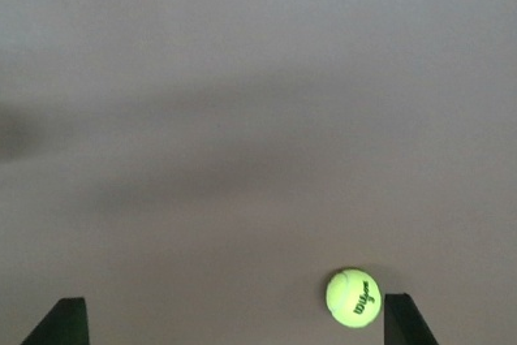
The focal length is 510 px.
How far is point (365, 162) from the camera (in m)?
0.628
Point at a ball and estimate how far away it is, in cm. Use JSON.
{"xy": [353, 297], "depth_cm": 60.8}
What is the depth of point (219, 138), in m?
0.634
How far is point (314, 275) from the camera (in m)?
0.668
